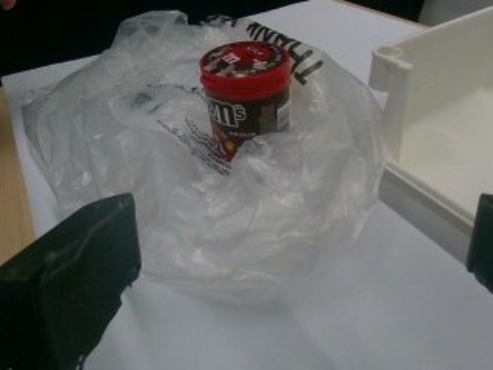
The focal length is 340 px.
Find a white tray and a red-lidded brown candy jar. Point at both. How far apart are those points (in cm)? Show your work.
White tray: pixel (395, 85), depth ≈ 20.7 cm
Red-lidded brown candy jar: pixel (247, 91), depth ≈ 22.0 cm
Gap across the image ≈ 9.3 cm
Depth gap = 22.0 − 20.7 = 1.3 cm
Straight-line distance = √(gap across the image² + depth gap²) = √(9.3² + 1.3²) = 9.4 cm
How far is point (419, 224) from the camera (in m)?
0.214
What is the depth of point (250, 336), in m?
0.170
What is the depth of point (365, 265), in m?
0.195
